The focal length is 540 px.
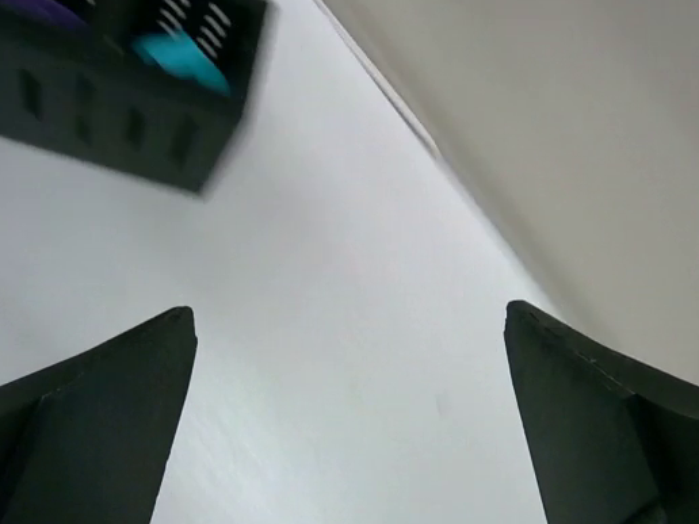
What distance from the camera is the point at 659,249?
1.673ft

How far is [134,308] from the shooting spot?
1.301 feet

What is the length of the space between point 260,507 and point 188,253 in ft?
0.65

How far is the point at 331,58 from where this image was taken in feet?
1.81

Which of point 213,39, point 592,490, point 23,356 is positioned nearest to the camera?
point 592,490

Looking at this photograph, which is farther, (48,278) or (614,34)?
(614,34)

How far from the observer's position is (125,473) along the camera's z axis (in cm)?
10.9

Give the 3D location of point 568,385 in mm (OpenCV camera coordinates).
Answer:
(41, 23, 100)

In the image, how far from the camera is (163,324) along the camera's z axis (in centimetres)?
13.0

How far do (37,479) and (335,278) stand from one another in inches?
15.73

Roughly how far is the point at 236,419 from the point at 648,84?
1.390 ft

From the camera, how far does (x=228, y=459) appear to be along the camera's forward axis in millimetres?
396

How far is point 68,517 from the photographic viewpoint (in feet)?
0.29

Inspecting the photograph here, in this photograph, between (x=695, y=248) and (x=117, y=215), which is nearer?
(x=117, y=215)

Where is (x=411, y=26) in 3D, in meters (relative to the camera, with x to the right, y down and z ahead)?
(0.064, -0.244, 0.543)

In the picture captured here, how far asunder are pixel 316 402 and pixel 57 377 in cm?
35.5

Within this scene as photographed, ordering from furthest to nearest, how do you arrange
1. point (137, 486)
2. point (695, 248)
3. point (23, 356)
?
point (695, 248)
point (23, 356)
point (137, 486)

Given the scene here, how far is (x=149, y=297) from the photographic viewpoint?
1.325 feet

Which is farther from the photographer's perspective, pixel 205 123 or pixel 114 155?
pixel 114 155

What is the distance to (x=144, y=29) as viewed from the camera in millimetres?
377

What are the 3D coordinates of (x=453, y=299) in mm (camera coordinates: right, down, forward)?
(104, 38, 534)

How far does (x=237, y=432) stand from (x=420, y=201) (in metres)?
0.29

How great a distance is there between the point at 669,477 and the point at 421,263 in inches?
18.29
